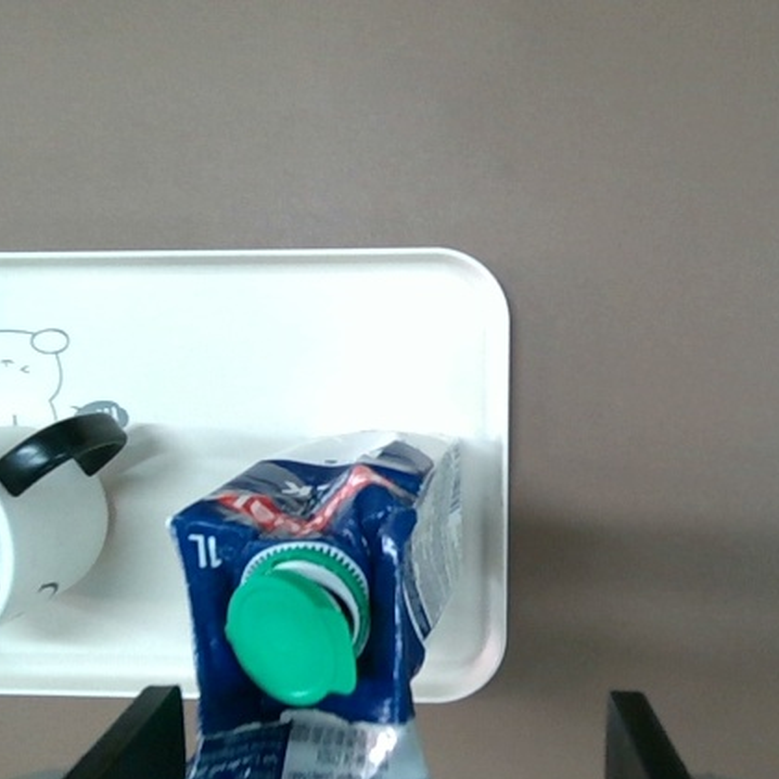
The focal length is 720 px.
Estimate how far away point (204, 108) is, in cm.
33.9
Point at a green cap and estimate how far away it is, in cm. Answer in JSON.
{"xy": [290, 640], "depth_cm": 16.0}
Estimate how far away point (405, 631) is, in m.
0.17
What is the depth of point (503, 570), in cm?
34.8
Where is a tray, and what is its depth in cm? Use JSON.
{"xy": [229, 357], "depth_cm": 35.0}
